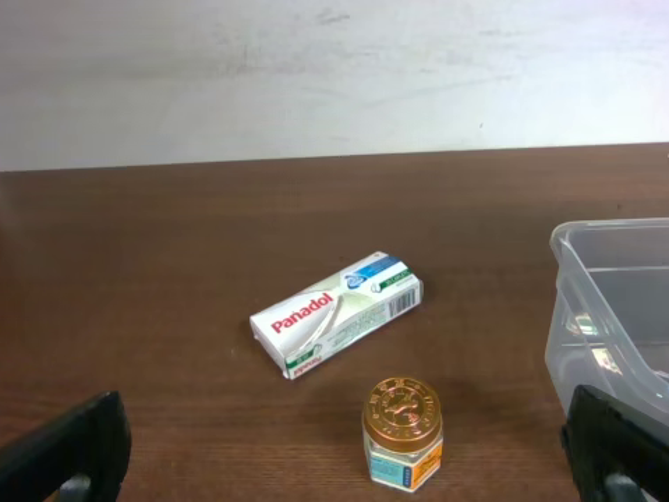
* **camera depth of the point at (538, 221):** 17.8 inches
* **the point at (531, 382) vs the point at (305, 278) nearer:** the point at (531, 382)
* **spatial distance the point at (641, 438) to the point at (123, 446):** 3.8 inches
